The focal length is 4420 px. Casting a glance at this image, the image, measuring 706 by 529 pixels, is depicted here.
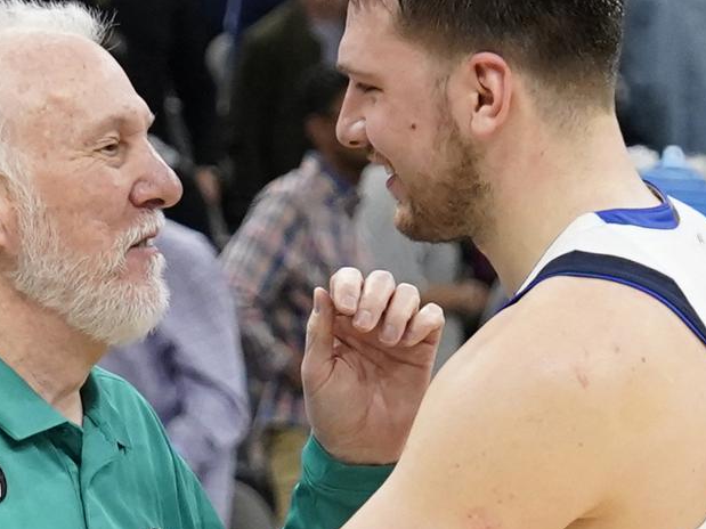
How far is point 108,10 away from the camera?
1667 cm

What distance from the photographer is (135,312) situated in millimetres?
6164

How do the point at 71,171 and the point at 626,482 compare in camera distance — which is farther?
the point at 71,171

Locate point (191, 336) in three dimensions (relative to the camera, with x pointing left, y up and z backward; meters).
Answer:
(0.45, -0.20, -12.16)

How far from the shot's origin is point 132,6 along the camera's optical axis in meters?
17.1

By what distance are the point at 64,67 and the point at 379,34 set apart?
31.7 inches

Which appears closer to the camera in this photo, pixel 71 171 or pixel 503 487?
pixel 503 487

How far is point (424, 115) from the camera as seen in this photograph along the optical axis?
5.44 metres

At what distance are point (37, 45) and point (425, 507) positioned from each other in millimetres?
1495

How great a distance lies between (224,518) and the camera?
12036mm

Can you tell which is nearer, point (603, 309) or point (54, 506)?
point (603, 309)

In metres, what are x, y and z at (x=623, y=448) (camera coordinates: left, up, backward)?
(-0.30, -0.21, -4.96)

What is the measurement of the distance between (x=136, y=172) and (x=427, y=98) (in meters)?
0.89

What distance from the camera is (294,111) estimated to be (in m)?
17.1

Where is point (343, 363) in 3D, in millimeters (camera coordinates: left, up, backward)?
(13, -142, -6370)

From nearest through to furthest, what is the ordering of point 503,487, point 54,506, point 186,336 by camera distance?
point 503,487, point 54,506, point 186,336

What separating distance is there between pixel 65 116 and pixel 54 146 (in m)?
0.04

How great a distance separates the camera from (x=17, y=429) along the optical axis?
5895 millimetres

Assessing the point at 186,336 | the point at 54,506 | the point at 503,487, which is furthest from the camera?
the point at 186,336

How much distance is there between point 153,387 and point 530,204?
6.84 metres

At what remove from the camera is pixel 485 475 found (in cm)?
490

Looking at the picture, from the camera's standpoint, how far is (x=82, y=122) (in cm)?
613

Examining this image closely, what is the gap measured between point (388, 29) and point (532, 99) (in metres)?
0.22
